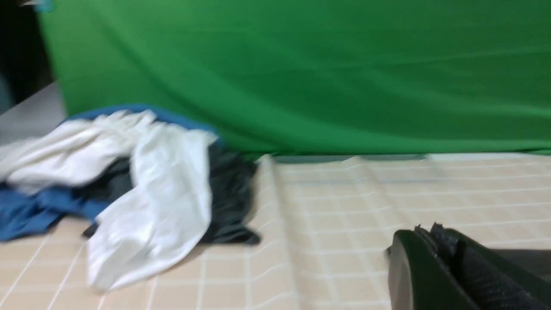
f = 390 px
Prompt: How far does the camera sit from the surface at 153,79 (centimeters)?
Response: The surface at 153,79 sits about 63.4 cm away.

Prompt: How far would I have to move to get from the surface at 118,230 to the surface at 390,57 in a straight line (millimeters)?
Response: Around 483 mm.

